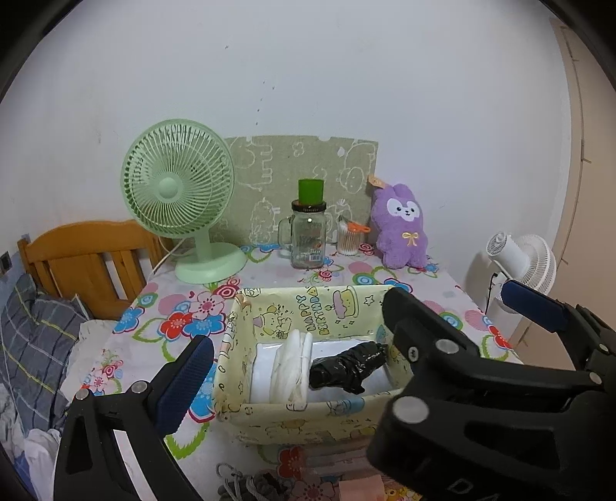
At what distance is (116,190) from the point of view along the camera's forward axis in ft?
1.58

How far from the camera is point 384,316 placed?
10.3 cm

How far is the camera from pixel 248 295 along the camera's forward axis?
0.894ft

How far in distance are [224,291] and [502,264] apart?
0.79 meters

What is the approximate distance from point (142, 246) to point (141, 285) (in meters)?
0.15

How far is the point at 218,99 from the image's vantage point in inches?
16.92

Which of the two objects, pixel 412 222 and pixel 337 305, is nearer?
pixel 337 305

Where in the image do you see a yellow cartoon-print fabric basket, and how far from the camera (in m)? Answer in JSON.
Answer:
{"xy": [308, 308], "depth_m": 0.287}

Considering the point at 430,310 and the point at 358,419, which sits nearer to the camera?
the point at 430,310

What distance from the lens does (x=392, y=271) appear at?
1.718ft

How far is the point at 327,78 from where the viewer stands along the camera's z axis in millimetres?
433

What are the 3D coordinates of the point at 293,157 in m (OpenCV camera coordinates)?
(-0.041, -0.272, 0.534)

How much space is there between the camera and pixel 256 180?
55.1cm

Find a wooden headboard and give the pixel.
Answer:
(89, 262)

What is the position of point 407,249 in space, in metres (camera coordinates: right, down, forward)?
(0.223, -0.045, 0.514)

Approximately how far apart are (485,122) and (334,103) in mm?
505

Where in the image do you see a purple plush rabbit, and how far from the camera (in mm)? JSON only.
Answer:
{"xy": [400, 227], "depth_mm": 516}

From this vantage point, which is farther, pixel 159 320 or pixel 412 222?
pixel 412 222

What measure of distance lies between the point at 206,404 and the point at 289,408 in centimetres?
15.3

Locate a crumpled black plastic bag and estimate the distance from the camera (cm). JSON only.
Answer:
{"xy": [347, 366], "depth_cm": 24.1}

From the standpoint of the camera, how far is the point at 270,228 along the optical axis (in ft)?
2.02
